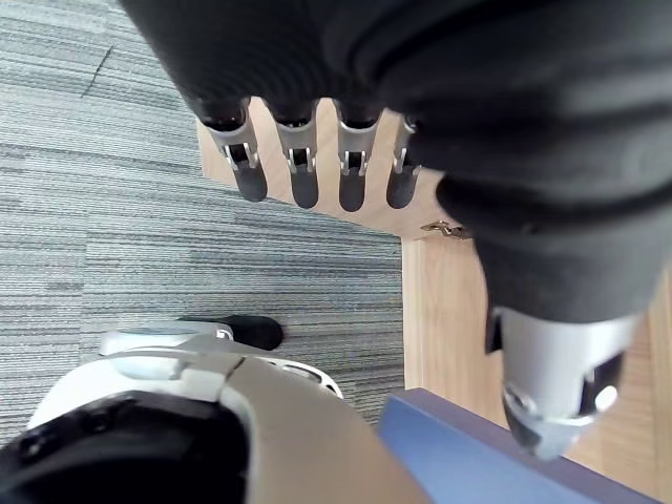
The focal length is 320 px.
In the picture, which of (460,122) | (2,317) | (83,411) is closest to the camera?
(460,122)

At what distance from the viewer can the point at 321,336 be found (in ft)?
2.113

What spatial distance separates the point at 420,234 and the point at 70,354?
0.629 metres

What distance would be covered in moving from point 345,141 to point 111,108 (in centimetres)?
61.3

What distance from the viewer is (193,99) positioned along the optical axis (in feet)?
0.277

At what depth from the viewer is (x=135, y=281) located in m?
0.538

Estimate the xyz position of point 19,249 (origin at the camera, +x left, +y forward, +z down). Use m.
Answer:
(0.500, 0.486, -0.020)

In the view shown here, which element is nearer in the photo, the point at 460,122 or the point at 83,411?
the point at 460,122

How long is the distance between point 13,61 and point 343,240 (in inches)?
24.80

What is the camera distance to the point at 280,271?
62.7 cm

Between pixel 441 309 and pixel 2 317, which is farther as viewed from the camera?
pixel 441 309

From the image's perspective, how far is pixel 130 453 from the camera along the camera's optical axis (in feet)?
0.209

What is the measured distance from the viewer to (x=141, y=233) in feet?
1.798

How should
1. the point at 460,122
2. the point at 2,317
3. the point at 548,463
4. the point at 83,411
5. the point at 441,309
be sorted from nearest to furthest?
1. the point at 460,122
2. the point at 83,411
3. the point at 548,463
4. the point at 2,317
5. the point at 441,309

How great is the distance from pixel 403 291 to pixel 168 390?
66.1 centimetres

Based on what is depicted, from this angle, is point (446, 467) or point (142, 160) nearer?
point (446, 467)

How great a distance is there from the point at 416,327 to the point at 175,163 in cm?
56.4

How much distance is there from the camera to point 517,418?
6.1cm

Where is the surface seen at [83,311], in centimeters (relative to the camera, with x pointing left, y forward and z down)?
(41.7, 50.8, 7.8)

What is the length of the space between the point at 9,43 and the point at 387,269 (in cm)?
77.2

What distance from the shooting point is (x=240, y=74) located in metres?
0.065

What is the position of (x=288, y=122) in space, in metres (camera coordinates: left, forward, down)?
(0.021, 0.119, -0.052)

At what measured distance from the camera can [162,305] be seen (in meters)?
0.549
